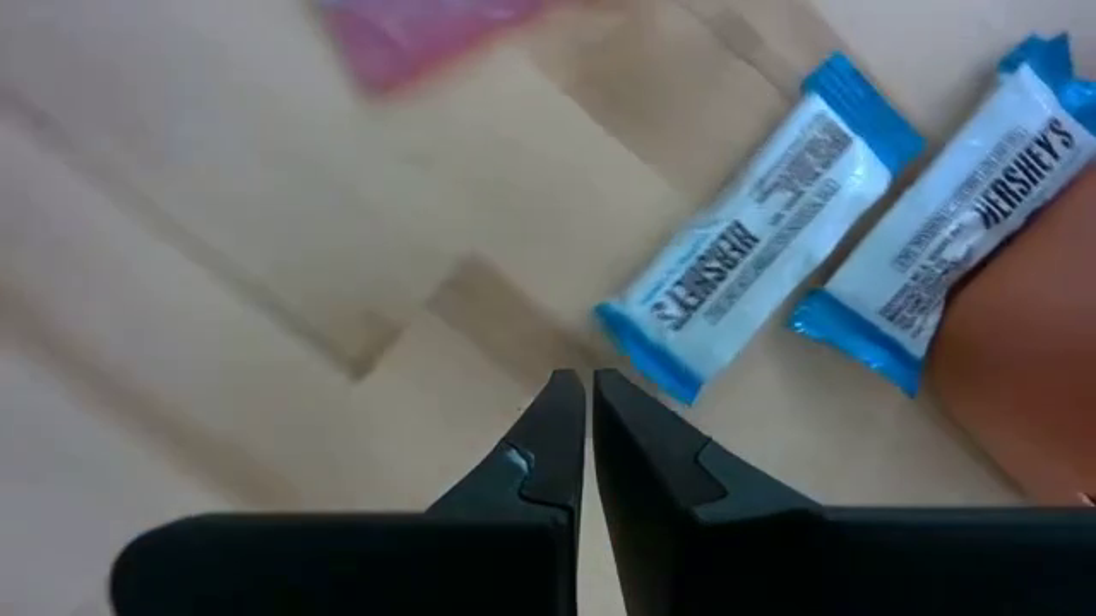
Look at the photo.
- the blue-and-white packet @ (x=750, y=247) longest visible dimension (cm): 8.8
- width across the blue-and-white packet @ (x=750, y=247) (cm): 2.9
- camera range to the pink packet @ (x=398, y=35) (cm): 13.2
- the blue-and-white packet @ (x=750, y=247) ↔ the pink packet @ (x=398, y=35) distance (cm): 9.8
